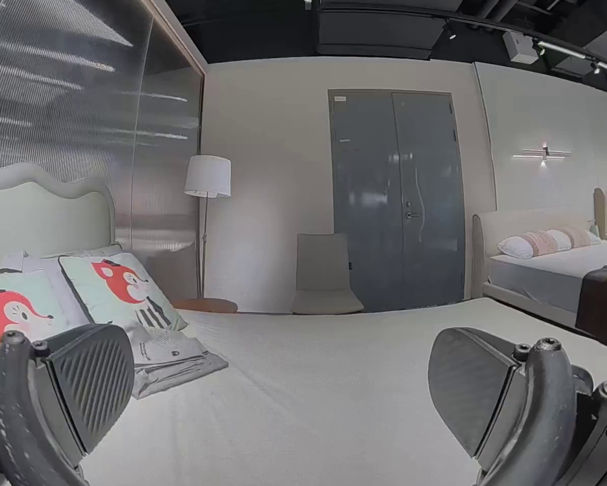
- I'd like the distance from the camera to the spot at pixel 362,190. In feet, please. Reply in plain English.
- Approximately 9.4 feet.
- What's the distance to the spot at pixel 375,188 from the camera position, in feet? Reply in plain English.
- 9.4 feet.
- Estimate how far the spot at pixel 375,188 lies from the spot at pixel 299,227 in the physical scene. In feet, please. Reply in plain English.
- The distance is about 2.8 feet.
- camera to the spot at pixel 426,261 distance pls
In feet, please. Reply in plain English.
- 9.6 feet, roughly.
